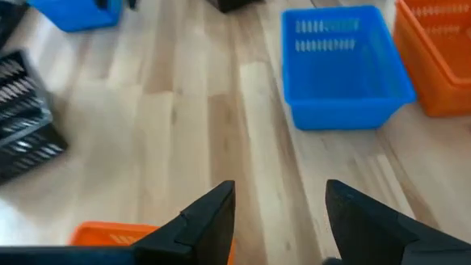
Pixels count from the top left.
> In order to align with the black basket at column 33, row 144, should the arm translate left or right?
Left.
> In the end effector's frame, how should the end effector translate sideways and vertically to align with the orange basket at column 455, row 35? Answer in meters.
0.241 m right, then 0.077 m up.
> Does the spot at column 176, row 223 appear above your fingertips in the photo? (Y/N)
N.
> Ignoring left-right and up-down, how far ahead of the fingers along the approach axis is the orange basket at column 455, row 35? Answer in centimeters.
27.0 cm.
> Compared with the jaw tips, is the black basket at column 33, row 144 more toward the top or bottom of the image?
Top.
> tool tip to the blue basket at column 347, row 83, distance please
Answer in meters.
0.243 m.
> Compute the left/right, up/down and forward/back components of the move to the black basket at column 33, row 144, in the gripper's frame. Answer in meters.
0.233 m left, then 0.028 m down, then 0.142 m forward.
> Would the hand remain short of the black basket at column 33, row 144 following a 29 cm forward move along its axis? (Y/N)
N.
